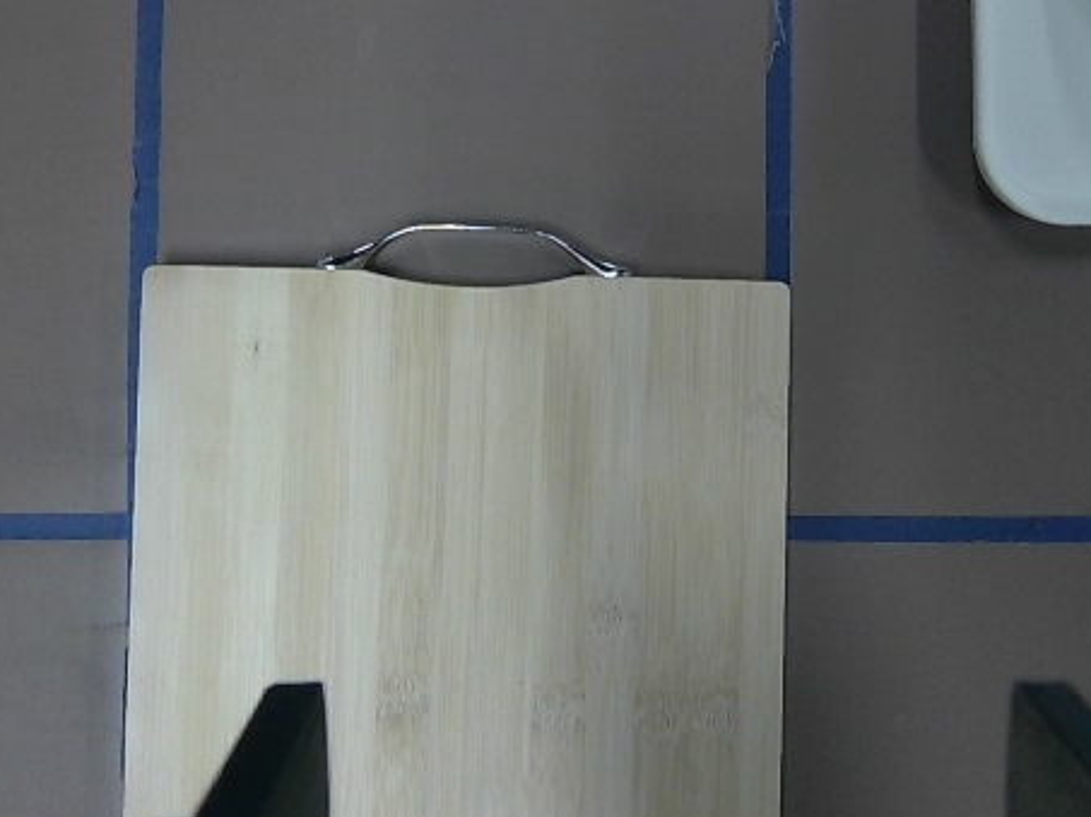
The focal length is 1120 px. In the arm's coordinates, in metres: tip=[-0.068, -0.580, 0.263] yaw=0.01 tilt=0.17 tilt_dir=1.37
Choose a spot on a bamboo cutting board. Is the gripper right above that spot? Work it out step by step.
Bamboo cutting board: at (487, 512)
Going straight down, the gripper lands at: (589, 503)
Gap right in the picture ~ -0.038 m
Gap up in the picture ~ -0.003 m
Picture right, in the arm's axes = (cos(yaw), sin(yaw)) = (cos(0.01), sin(0.01)) = (1.000, 0.010)
Picture up, in the arm's axes = (-sin(yaw), cos(yaw)) = (-0.010, 1.000)
Move = gap right * picture right + gap up * picture up = -0.038 * (1.000, 0.010) + (-0.003) * (-0.010, 1.000) = (-0.038, -0.003) m
Target = tip + move = (-0.068, -0.580) + (-0.038, -0.003) = (-0.106, -0.583) m
Distance to move = sqrt((-0.038)**2 + (-0.003)**2) = 0.038 m
Lined up (within 0.02 m)? 0.038 >= 0.02, so no
